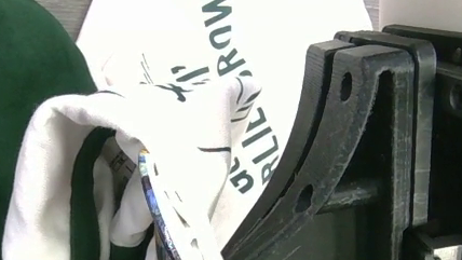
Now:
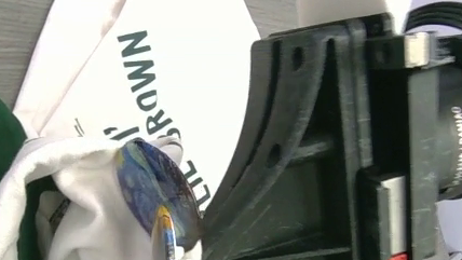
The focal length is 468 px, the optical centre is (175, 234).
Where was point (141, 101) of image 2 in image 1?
[214, 38]
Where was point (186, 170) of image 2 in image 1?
[253, 121]
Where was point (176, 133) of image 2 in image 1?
[248, 75]
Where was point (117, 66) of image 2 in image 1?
out of view
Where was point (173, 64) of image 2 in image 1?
out of view
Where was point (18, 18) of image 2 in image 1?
out of view
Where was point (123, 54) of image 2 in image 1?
out of view
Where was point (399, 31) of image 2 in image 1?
moved
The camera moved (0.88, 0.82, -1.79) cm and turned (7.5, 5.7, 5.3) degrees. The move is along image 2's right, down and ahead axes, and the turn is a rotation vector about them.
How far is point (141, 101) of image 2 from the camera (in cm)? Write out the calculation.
In image 1: (214, 38)
Lens distortion: small
With the camera's turn undone = (214, 38) rotated by (-7.5, -5.7, -5.3) degrees = (152, 106)
Parallax in x = 152 - 141 = 11 px
Pixels from centre = 152 - 175 = -23 px
Depth = (focal length · move right - pixels from centre · move ahead) / parallax = (468 · 0.88 - (-23) · (-1.79)) / 11 = (411.84 - 41.17) / 11 = 370.67 / 11 = 33.7 cm
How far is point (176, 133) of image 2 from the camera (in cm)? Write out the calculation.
In image 1: (248, 75)
Lens distortion: small
With the camera's turn undone = (248, 75) rotated by (-7.5, -5.7, -5.3) degrees = (188, 138)
Parallax in x = 188 - 176 = 12 px
Pixels from centre = 188 - 175 = 13 px
Depth = (focal length · move right - pixels from centre · move ahead) / parallax = (468 · 0.88 - 13 · (-1.79)) / 12 = (411.84 - (-23.27)) / 12 = 435.11 / 12 = 36.3 cm
